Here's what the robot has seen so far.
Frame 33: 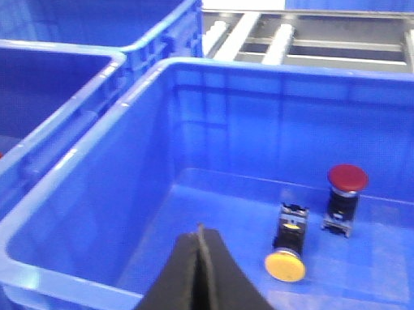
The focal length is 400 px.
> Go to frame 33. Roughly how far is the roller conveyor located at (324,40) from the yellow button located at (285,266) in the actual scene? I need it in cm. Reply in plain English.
The roller conveyor located at (324,40) and the yellow button located at (285,266) sit about 81.4 cm from each other.
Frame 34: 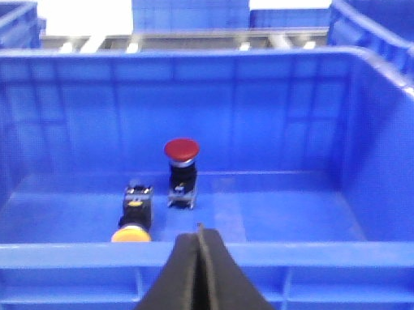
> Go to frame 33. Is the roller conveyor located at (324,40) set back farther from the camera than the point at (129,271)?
Yes
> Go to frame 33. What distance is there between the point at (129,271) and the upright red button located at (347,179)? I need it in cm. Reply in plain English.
The 3D distance between the point at (129,271) and the upright red button located at (347,179) comes to 24.5 cm.
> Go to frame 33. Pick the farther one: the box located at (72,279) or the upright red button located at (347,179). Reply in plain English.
Comparing the upright red button located at (347,179) and the box located at (72,279), the more distant object is the upright red button.
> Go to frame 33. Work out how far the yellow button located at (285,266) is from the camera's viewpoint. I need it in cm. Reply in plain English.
The yellow button located at (285,266) is at a depth of 39.9 cm.
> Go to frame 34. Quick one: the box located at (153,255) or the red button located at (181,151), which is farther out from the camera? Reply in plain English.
Between the red button located at (181,151) and the box located at (153,255), the one lying at greater depth is the red button.
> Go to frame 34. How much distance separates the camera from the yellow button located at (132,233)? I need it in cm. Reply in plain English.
The distance from the camera to the yellow button located at (132,233) is 38.3 cm.
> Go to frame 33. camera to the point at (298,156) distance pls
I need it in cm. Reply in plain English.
Seen from the camera, the point at (298,156) lies at a depth of 48.9 cm.
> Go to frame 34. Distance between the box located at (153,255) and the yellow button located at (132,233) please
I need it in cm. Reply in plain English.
The segment joining the box located at (153,255) and the yellow button located at (132,233) has a length of 21.3 cm.
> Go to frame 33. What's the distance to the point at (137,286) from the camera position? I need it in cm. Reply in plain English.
The distance between the lens and the point at (137,286) is 40.9 cm.
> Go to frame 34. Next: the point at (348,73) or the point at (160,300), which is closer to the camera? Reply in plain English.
Of the point at (348,73) and the point at (160,300), the shallower in depth is the point at (160,300).
